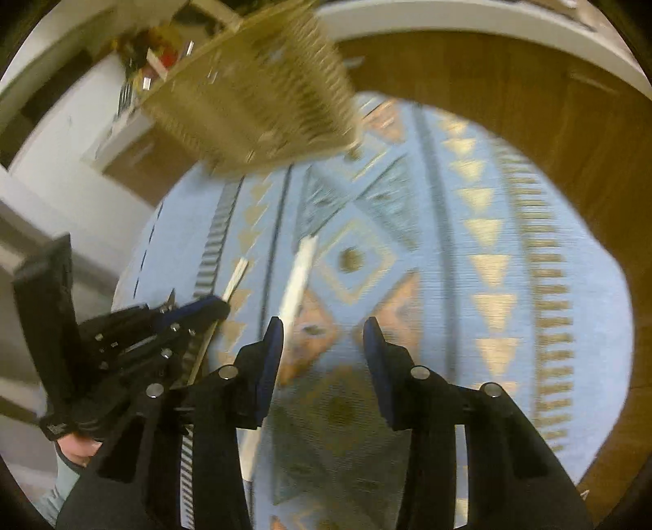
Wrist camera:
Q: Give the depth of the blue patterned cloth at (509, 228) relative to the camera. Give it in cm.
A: 14.2 cm from the camera.
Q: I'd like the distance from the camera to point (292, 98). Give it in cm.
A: 16.7 cm from the camera.
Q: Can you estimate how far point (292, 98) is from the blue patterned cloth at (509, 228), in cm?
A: Roughly 19.2 cm.
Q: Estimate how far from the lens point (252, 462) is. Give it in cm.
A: Looks like 14.5 cm.
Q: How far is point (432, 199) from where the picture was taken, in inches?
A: Roughly 6.8 in.
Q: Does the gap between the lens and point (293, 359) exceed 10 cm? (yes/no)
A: yes
